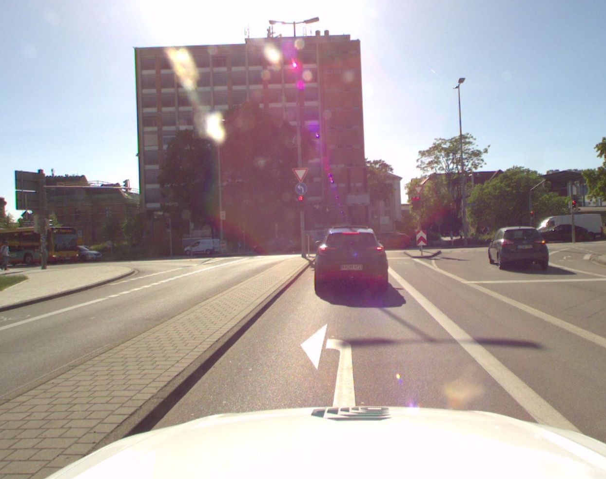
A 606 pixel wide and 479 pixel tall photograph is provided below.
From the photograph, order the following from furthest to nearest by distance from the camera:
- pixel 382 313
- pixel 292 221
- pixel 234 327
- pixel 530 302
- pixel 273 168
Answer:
pixel 273 168 → pixel 292 221 → pixel 530 302 → pixel 382 313 → pixel 234 327

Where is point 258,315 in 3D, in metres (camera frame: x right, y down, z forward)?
(-0.73, 1.30, 8.39)

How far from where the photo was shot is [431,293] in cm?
1076

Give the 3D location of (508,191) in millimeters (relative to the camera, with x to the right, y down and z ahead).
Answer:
(22998, -5230, 50599)

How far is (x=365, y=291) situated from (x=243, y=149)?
53085mm

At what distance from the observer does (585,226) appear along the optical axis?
3958 cm

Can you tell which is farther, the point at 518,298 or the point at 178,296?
the point at 178,296

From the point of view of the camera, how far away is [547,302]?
911cm

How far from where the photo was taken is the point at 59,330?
8.40 metres

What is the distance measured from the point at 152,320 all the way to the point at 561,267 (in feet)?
46.4

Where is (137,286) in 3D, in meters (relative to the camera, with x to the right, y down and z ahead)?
(-5.23, 1.46, 15.75)

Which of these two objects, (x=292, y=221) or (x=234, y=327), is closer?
(x=234, y=327)

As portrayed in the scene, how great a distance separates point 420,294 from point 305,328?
13.6ft

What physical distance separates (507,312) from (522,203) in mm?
46152

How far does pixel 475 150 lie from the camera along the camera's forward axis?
252 ft

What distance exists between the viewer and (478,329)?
6899 millimetres

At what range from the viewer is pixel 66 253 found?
40.0 m

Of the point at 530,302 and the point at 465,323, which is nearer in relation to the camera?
the point at 465,323

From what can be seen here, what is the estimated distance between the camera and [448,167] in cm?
7532

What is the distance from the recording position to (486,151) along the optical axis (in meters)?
75.1

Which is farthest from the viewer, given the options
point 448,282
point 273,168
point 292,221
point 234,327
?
point 273,168

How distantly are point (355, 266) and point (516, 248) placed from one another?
304 inches

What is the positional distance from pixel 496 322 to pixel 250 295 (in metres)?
5.18
